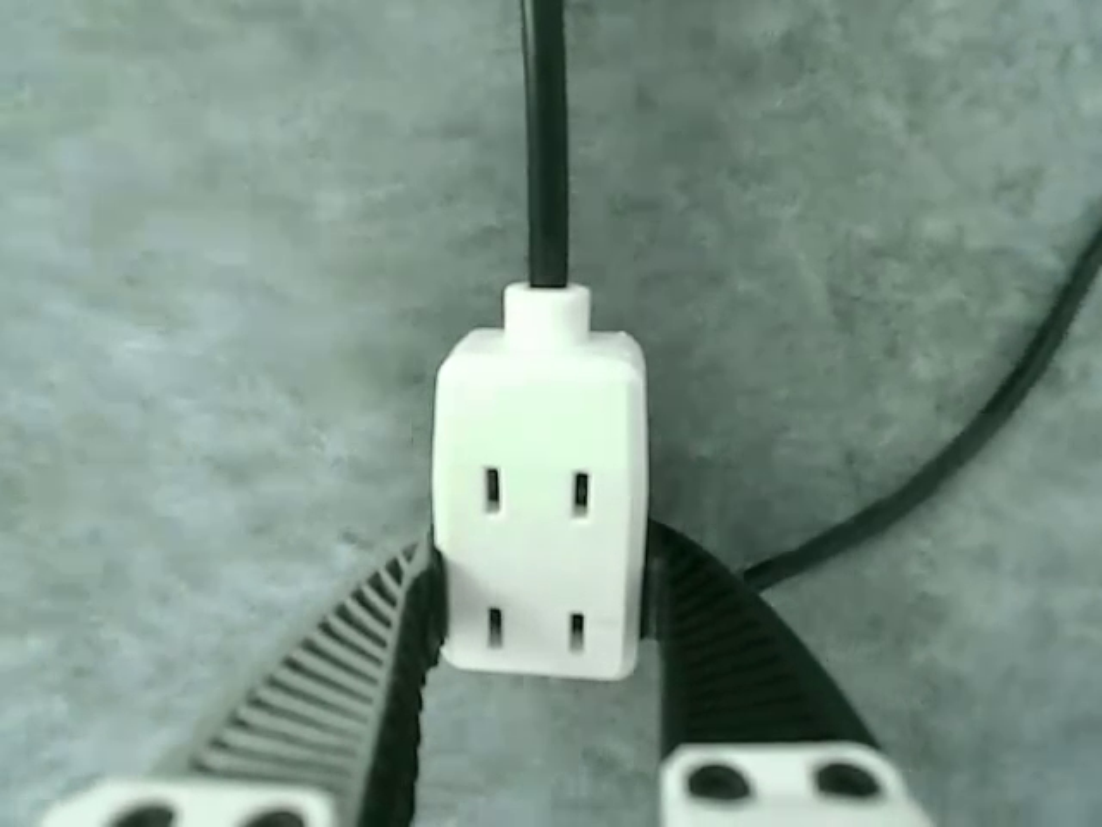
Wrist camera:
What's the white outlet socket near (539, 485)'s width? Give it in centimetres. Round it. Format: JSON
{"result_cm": 3}
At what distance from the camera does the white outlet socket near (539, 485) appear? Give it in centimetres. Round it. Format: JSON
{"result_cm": 11}
